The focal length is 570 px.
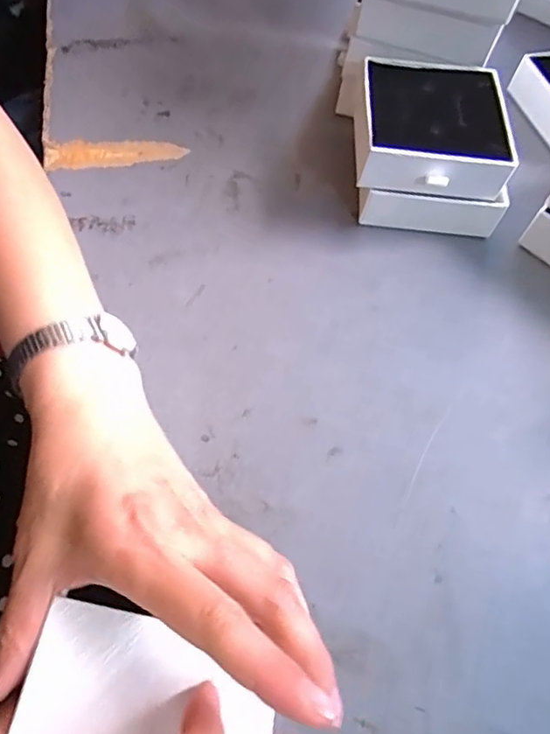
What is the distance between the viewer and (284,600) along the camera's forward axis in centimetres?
21.6

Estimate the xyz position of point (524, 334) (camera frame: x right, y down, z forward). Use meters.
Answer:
(0.151, -0.021, 0.360)

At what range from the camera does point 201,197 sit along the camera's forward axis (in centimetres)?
38.5

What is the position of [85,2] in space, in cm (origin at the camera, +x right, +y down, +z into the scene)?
(-18.2, -34.9, 50.8)

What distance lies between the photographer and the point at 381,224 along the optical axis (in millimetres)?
384

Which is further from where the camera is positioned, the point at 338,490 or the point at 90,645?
the point at 338,490

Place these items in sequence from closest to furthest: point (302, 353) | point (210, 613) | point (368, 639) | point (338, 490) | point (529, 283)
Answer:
point (210, 613) → point (368, 639) → point (338, 490) → point (302, 353) → point (529, 283)

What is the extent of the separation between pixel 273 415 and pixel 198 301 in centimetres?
8.6

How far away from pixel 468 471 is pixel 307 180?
8.86 inches

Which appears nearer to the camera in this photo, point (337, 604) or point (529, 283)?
point (337, 604)

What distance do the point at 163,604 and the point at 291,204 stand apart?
27.8 centimetres

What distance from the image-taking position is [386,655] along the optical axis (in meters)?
0.263

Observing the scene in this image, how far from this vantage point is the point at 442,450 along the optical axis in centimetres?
31.4

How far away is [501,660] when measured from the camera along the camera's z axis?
10.61 inches

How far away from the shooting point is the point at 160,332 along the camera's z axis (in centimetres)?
32.6

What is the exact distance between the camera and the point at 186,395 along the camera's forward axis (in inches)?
12.18

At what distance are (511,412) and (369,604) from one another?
13.6 cm

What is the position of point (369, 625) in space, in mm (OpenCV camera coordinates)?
(41, 116, 268)

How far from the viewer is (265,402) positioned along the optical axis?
31.2cm

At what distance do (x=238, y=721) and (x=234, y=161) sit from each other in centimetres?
33.3

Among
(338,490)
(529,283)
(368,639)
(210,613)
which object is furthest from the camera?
(529,283)

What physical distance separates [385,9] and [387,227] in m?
0.137

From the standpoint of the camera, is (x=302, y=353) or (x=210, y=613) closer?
(x=210, y=613)
